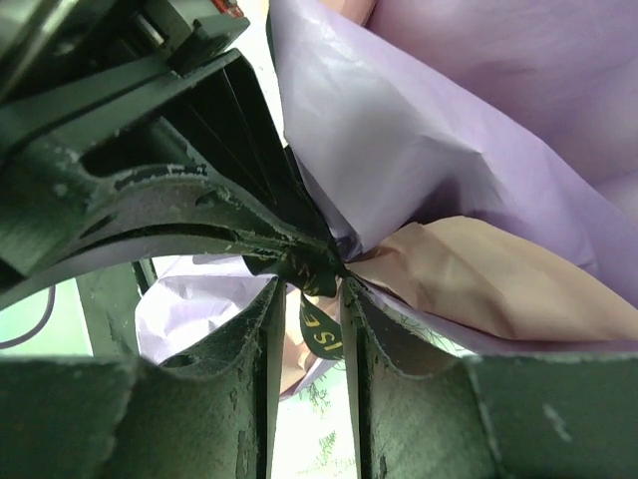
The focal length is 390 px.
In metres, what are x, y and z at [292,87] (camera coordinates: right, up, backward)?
(-0.005, 0.032, -0.080)

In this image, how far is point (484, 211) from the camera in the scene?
0.092 m

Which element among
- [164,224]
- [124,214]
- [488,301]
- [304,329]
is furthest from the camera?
[304,329]

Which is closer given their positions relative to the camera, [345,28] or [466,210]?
[345,28]

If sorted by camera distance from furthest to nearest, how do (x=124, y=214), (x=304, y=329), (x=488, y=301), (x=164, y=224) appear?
(x=304, y=329) > (x=488, y=301) > (x=164, y=224) > (x=124, y=214)

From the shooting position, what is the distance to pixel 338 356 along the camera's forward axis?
6.77 inches

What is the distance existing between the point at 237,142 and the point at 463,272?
0.272 ft

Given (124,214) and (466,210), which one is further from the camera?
(466,210)

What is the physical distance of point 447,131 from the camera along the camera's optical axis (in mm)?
75

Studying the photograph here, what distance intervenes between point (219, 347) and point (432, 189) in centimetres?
6.4

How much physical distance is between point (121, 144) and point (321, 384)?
195 millimetres

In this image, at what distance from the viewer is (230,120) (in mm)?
119

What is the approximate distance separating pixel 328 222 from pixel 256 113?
49 millimetres

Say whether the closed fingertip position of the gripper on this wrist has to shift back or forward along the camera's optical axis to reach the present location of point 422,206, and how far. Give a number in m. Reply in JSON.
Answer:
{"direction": "back", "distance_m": 0.036}

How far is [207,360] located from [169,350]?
13.5 cm

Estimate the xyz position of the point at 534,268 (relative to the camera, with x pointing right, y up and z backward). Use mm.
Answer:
(55, -7, -98)

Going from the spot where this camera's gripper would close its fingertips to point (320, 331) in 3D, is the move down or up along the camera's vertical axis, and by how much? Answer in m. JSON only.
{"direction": "down", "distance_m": 0.021}

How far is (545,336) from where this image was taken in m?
0.108

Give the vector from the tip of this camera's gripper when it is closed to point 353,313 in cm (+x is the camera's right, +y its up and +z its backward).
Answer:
(1.2, -0.2, 4.3)

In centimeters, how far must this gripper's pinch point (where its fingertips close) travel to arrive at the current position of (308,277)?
1.1

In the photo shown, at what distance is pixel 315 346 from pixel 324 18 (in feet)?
0.432

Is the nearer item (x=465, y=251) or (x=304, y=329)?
(x=465, y=251)

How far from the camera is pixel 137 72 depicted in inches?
2.95

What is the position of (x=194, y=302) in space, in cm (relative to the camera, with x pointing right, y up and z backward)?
(-6.0, -3.0, -19.2)

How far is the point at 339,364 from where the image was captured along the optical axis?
0.225m

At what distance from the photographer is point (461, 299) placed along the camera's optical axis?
129 millimetres

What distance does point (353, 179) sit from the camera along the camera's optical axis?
0.313 ft
